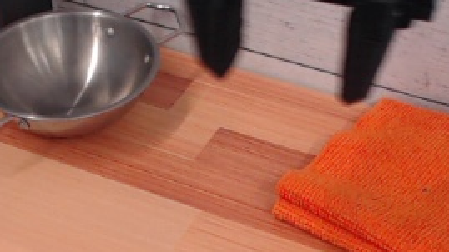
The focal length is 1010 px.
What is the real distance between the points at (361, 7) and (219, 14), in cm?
5.6
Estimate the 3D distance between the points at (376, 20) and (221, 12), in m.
0.061
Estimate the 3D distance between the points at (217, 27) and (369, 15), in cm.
6.1
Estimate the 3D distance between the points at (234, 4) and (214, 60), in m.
0.023
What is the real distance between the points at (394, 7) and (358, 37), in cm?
1.9
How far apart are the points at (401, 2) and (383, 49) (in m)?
0.017
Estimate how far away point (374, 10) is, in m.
0.353
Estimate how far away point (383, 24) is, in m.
0.356
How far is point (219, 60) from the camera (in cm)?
40.0
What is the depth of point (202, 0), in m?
0.379
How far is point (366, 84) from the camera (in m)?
0.379
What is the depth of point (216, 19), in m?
0.383
